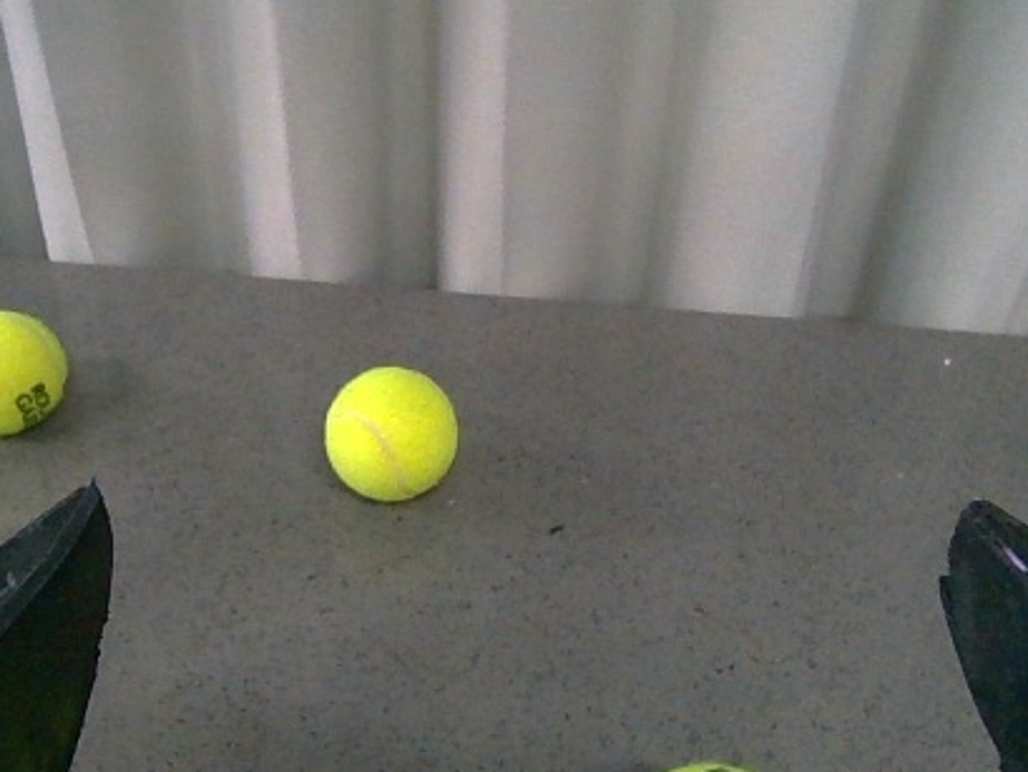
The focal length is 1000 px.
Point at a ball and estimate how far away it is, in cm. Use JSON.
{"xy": [393, 423], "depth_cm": 50.0}
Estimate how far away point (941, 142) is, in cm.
64.6
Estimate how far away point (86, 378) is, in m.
0.624
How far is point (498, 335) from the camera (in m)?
0.675
